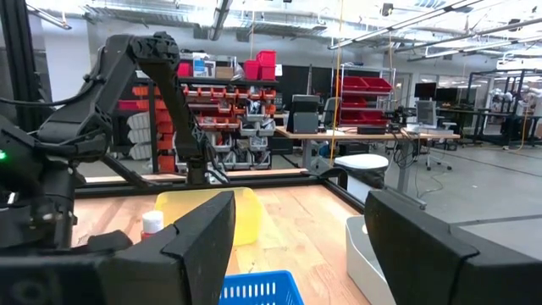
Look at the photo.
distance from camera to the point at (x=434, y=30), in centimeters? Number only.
486.1
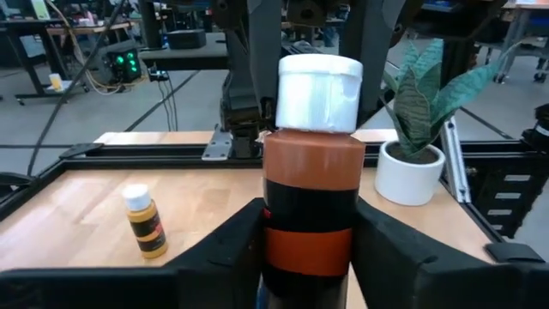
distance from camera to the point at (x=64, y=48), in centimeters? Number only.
379.7
